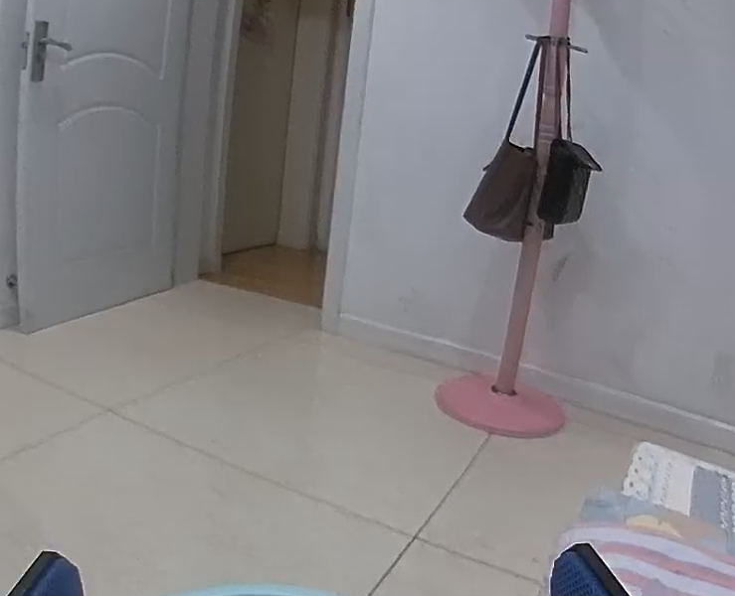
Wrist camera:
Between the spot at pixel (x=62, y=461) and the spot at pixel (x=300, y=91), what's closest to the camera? The spot at pixel (x=62, y=461) is closer to the camera.
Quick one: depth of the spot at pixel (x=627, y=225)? 1.69 metres from the camera.
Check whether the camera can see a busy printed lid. no
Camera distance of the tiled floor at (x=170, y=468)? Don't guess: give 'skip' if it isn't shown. Approximately 1.19 metres.
